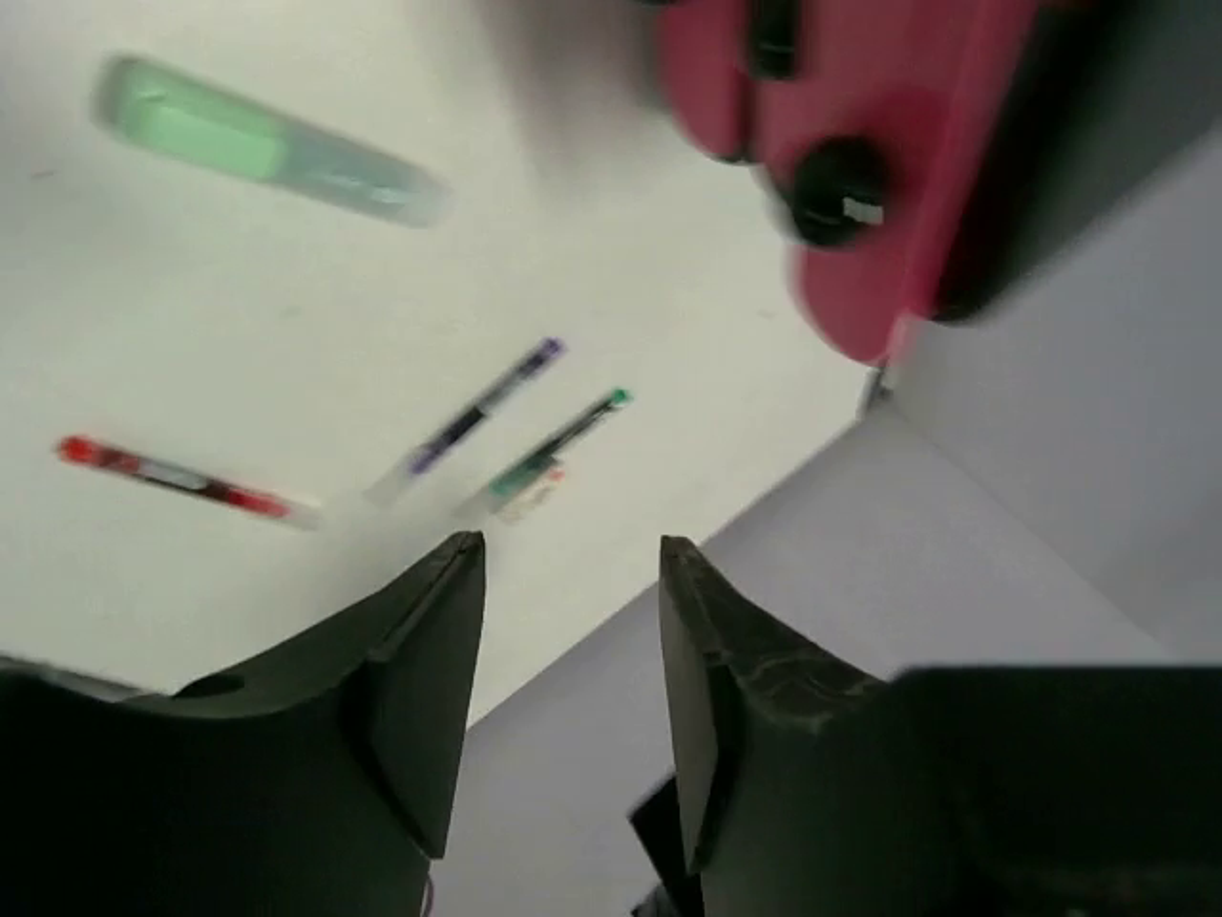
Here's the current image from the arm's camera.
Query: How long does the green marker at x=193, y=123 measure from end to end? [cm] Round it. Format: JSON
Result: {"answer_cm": 13}
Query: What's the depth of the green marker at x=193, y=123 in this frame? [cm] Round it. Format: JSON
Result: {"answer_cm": 22}
